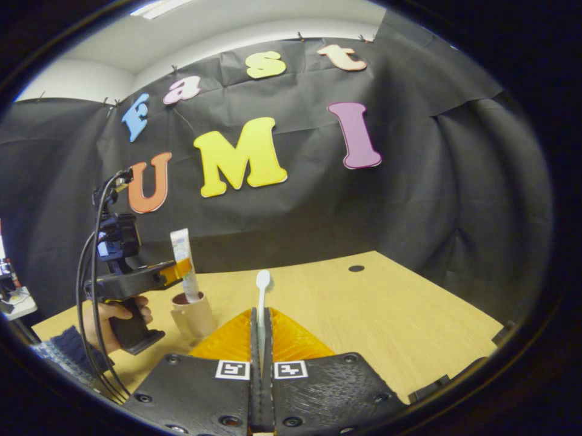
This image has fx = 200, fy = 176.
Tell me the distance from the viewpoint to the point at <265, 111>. 698 mm from the camera.
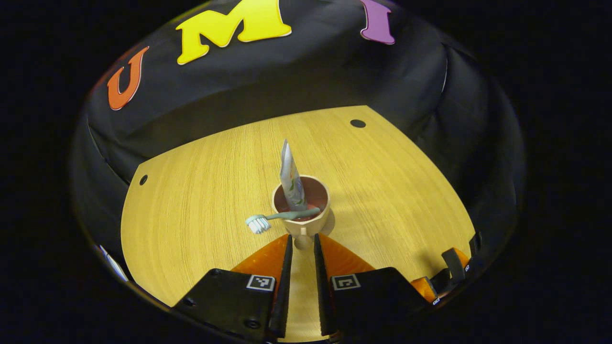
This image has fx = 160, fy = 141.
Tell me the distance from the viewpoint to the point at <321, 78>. 429 mm from the camera.
